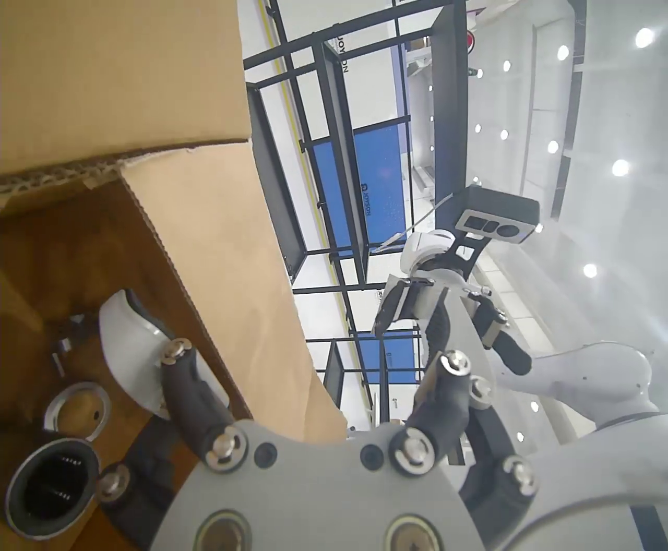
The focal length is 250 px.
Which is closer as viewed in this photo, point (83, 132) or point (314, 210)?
point (83, 132)

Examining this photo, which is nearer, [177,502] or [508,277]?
[177,502]

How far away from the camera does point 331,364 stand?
167.7 cm

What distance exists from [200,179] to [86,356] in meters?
0.181

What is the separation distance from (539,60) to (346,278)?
202.04 inches

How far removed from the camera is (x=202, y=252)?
0.120 m

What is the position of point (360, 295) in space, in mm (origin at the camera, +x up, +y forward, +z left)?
(-234, 3732, -619)

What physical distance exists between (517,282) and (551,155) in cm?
245.9

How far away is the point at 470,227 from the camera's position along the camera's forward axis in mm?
243

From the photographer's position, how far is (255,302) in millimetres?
161

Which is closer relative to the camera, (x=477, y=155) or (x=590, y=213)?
(x=590, y=213)

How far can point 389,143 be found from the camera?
2569 mm

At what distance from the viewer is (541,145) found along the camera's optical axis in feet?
14.161

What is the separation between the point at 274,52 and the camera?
612 millimetres

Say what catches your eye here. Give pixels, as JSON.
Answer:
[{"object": "dark cylinder", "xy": [49, 488]}, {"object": "metal ring", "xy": [76, 410]}]

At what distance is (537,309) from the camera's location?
4.592 m

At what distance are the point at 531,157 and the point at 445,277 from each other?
6233 mm

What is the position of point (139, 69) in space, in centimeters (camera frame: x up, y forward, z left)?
(7.6, 8.3, 6.5)
